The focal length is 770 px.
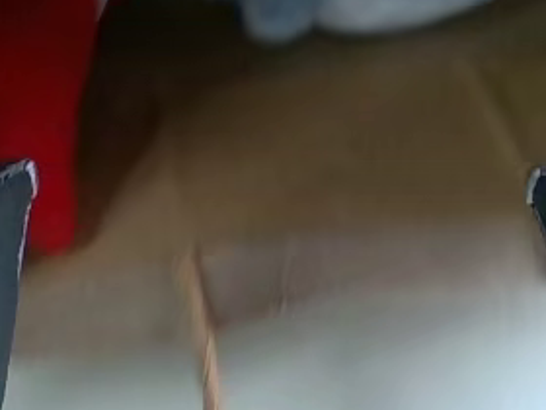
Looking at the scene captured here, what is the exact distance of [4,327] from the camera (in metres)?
0.09

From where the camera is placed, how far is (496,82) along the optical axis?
16.7 centimetres

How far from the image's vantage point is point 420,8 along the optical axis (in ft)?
0.60

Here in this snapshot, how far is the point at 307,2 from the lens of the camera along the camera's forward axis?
0.17 meters

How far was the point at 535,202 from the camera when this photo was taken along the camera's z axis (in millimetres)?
107

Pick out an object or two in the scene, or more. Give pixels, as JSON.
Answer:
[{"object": "red chili", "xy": [22, 88]}]
